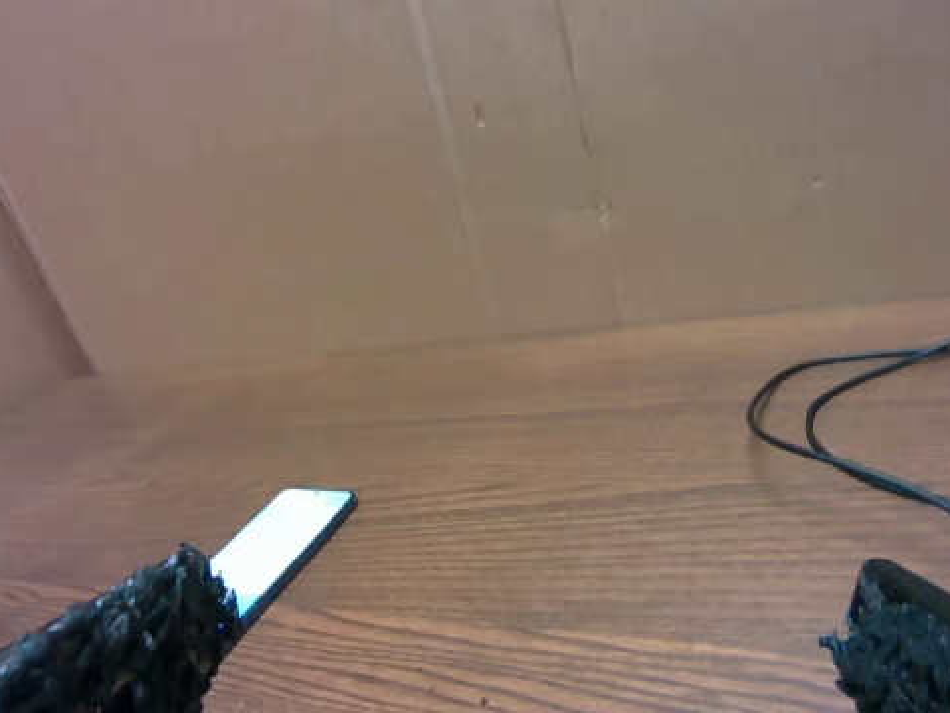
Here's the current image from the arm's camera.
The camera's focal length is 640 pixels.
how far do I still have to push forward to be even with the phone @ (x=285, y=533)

Still 28.7 centimetres.

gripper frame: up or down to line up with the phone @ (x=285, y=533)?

It's down.

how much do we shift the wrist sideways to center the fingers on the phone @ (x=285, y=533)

Roughly 18.4 centimetres to the left.

